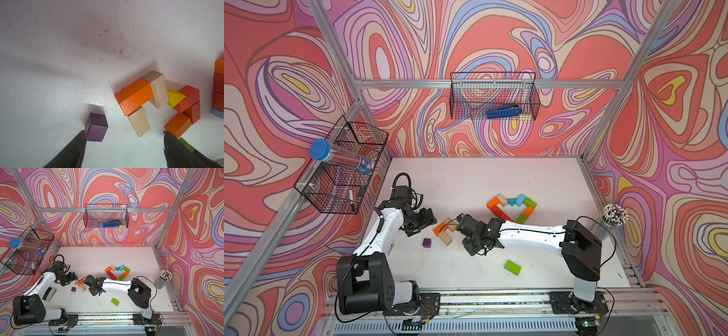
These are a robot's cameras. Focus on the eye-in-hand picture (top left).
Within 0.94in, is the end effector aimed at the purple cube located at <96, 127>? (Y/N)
N
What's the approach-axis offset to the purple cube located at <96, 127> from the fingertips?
37mm along the approach axis.
